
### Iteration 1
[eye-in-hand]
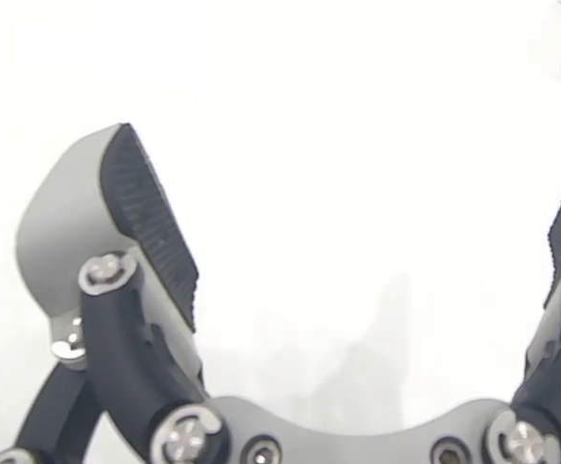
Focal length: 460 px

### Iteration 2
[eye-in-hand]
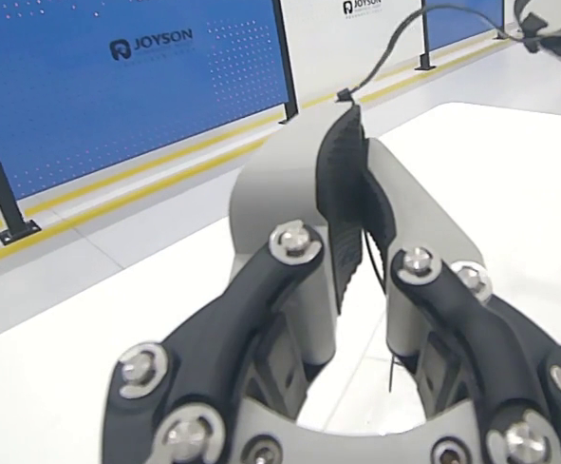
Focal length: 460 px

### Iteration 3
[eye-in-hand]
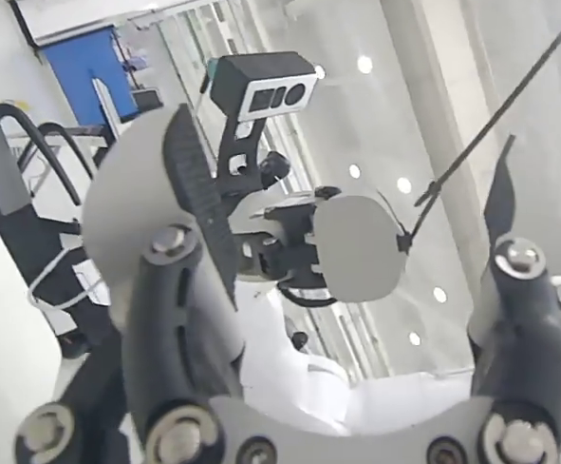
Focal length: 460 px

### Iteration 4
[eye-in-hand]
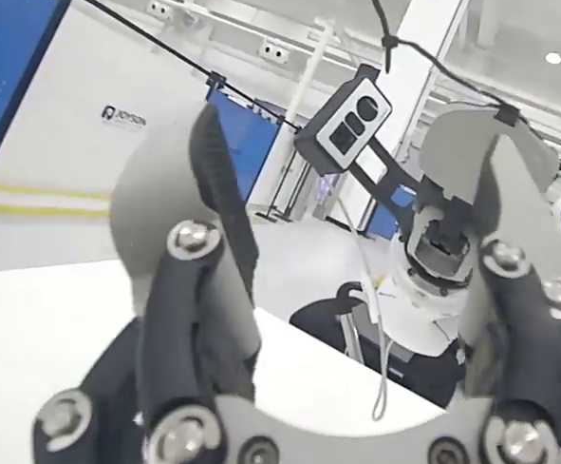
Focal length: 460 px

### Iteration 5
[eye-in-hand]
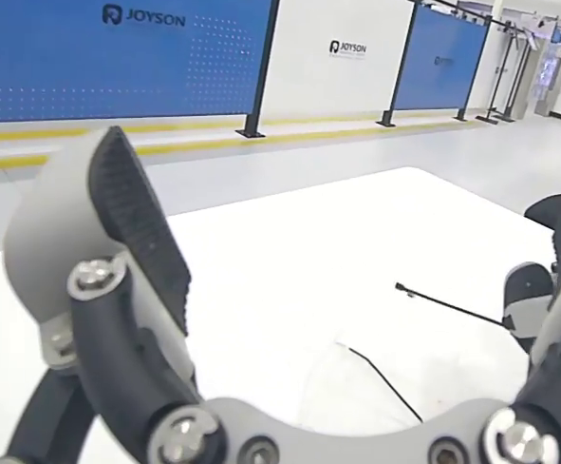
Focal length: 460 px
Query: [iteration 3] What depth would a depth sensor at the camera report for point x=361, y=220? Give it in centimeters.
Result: 22.7
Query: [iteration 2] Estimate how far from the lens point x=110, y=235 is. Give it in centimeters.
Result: 189.6
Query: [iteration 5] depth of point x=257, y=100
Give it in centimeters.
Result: 270.1
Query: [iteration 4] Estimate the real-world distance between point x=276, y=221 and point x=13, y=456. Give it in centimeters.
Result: 478.5
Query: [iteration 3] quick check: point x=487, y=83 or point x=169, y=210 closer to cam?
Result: point x=169, y=210
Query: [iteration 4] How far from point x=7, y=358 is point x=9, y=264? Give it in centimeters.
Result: 180.2
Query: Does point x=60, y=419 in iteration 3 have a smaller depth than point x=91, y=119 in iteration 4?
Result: Yes
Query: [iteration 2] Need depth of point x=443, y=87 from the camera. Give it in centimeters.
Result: 294.3
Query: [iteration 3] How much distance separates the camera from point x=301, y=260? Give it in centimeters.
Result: 25.1
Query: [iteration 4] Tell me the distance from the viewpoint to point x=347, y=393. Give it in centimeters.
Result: 61.5
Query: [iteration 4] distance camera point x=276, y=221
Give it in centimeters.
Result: 511.3
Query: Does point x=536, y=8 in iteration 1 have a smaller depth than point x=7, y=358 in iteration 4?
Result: Yes
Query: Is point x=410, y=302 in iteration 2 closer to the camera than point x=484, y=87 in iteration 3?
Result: Yes
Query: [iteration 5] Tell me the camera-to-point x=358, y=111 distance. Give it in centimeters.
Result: 337.1
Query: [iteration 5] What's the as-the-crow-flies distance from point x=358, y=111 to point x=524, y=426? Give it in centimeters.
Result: 348.6
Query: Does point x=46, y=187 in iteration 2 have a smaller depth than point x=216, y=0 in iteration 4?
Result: Yes
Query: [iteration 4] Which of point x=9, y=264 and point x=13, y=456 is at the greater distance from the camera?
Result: point x=9, y=264
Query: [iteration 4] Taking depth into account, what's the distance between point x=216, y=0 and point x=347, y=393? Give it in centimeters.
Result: 608.3
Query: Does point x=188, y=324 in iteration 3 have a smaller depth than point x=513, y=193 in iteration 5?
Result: Yes
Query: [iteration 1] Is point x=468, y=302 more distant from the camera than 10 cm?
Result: Yes
